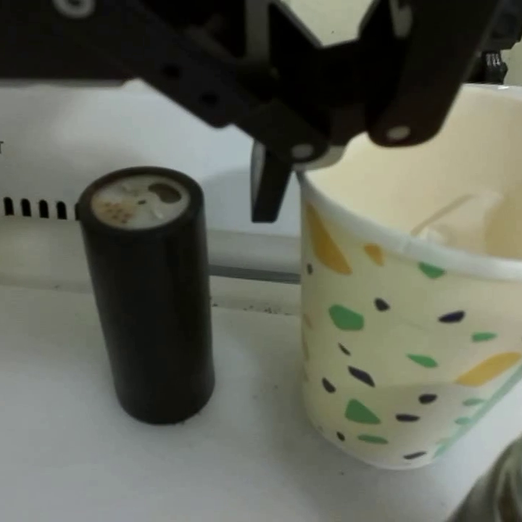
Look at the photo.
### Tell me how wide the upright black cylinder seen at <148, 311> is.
about 3.7 cm

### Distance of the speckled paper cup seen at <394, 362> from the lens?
about 14.5 cm

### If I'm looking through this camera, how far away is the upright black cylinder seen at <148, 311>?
about 16.7 cm

